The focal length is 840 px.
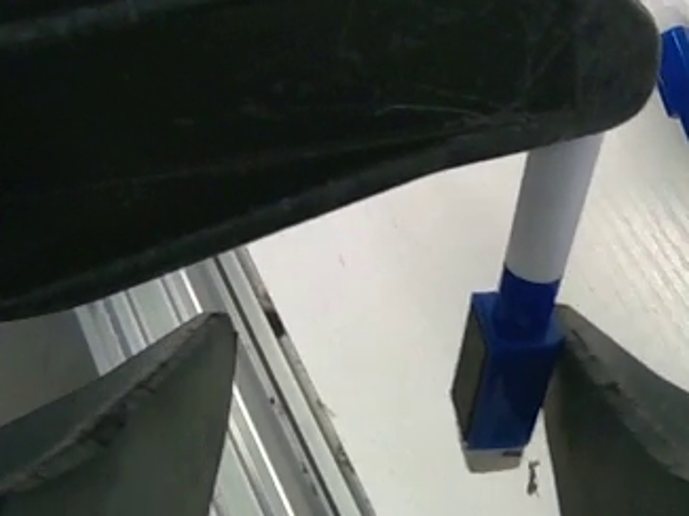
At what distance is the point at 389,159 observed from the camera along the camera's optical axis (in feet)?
0.290

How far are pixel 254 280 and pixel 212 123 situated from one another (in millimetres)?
286

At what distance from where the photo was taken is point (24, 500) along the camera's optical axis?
2.89 inches

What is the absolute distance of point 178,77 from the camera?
7.4 centimetres

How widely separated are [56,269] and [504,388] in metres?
0.074

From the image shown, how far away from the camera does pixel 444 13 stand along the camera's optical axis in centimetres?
8.2

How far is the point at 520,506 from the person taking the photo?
27.3 centimetres

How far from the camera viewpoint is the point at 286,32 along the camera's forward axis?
7.5 cm

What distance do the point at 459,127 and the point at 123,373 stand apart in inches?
2.22

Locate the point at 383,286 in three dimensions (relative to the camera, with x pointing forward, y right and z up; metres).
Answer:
(0.313, 0.015, -0.010)

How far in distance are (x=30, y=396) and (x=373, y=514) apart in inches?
10.15

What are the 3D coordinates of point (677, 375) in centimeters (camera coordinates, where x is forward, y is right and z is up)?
(23.4, 9.6, -3.4)

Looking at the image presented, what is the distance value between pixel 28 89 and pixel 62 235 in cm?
1.3

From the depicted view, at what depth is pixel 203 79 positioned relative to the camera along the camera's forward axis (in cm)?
7.5

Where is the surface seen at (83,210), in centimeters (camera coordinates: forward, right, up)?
(7.7, -2.3, 0.4)

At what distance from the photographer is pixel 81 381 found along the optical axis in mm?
455

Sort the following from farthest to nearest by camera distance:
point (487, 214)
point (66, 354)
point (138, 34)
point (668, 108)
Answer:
point (66, 354)
point (487, 214)
point (668, 108)
point (138, 34)

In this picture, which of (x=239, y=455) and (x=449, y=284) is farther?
(x=239, y=455)

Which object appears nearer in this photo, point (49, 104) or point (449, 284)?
point (49, 104)

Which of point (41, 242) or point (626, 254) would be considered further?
point (626, 254)

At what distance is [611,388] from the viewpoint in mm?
100

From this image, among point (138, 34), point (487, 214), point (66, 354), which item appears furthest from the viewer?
point (66, 354)
